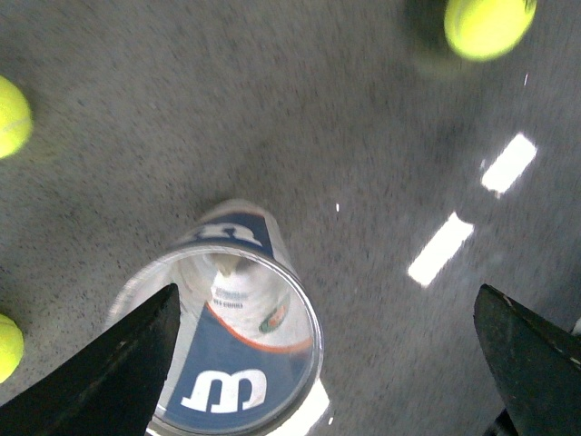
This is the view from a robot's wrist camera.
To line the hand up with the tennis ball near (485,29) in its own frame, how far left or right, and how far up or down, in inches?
Right: 5.6 in, up: 2.4 in
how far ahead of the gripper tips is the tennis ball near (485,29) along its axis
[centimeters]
23.7 cm
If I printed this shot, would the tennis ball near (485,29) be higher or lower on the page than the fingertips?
Higher
